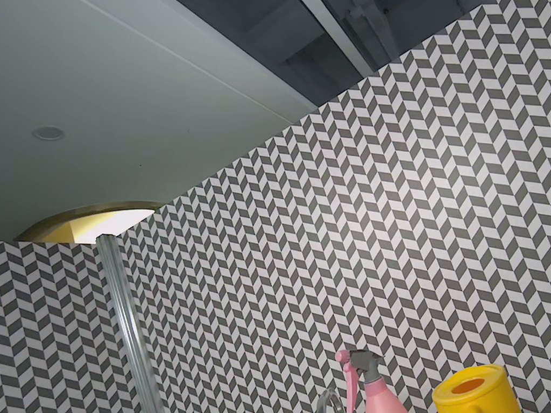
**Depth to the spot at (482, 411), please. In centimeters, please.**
That's 34.4 centimeters.

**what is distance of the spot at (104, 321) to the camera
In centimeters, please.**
98.6 centimeters or so.

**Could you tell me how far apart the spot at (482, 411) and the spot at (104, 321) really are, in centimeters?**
approx 90.4 centimeters

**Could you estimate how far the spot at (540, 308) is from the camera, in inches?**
Roughly 20.8 inches from the viewpoint.

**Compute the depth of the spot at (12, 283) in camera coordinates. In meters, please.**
The camera is 0.880 meters from the spot at (12, 283).

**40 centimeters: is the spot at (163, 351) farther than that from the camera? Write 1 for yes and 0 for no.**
1

